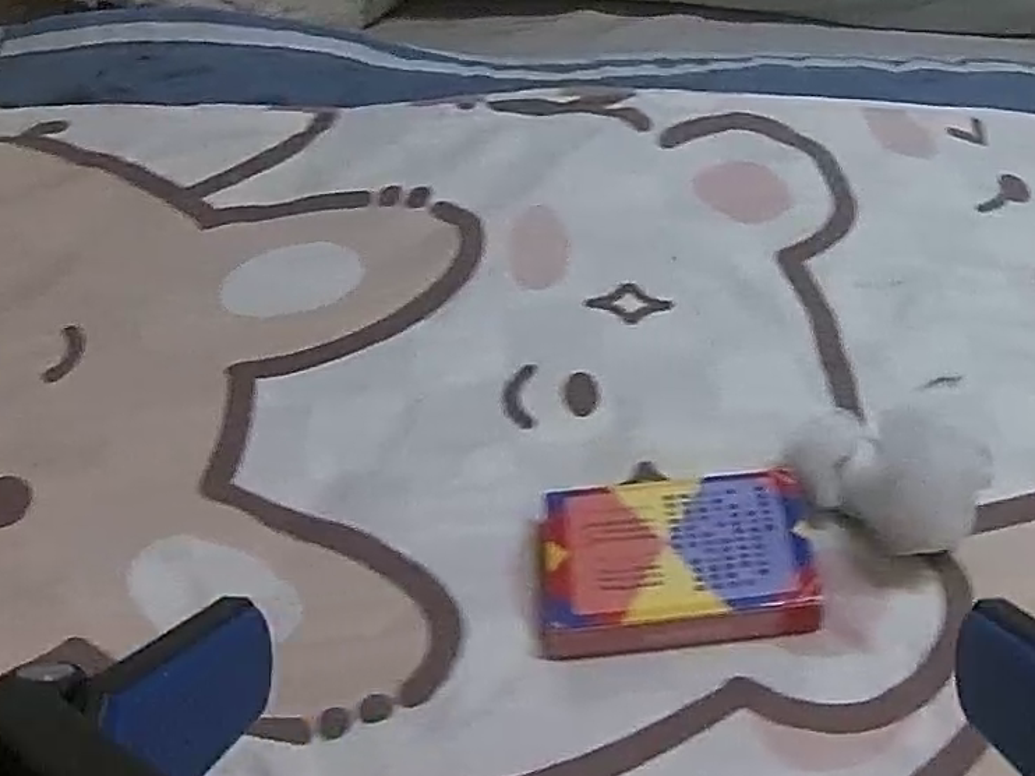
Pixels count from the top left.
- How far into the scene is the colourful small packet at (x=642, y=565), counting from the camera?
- About 34.5 centimeters
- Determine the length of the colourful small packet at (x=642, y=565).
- About 9.2 centimeters
